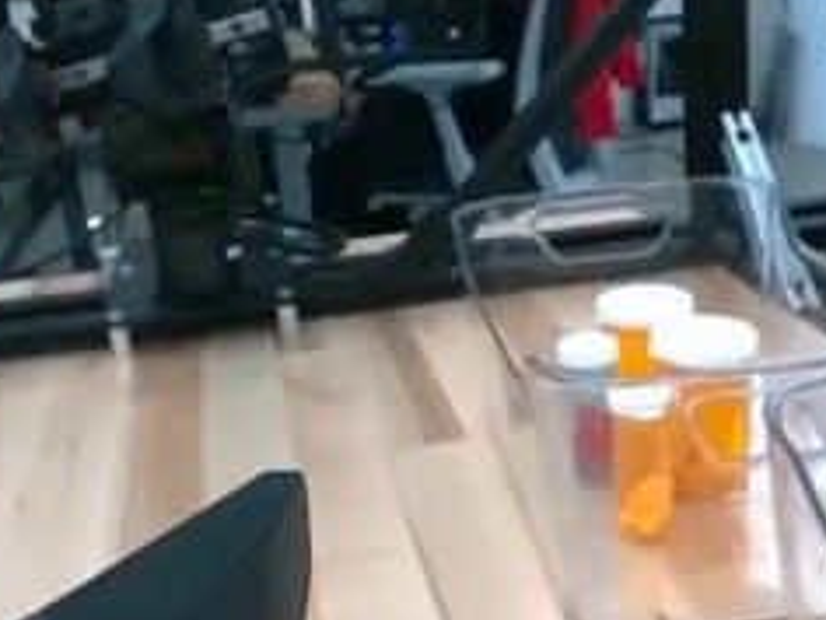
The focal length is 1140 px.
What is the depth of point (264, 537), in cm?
8.9
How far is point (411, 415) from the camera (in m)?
0.60
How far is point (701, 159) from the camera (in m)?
0.81
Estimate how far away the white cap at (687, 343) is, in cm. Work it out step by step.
Physical span ≈ 4.5 cm
Edge pixels: (649, 343), (757, 343)
Span in pixels = 757 − 649 = 108 px
Depth = focal length × physical span / span in pixels = 1140 × 4.5 / 108 = 47.5 cm
